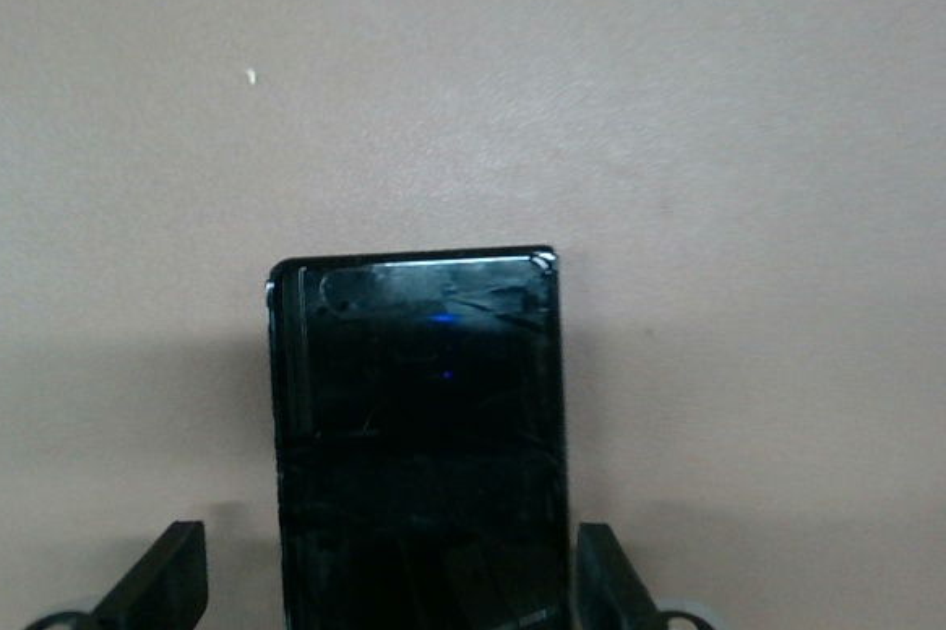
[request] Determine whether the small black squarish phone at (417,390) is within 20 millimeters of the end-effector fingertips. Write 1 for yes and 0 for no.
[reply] 0
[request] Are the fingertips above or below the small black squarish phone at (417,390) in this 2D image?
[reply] below
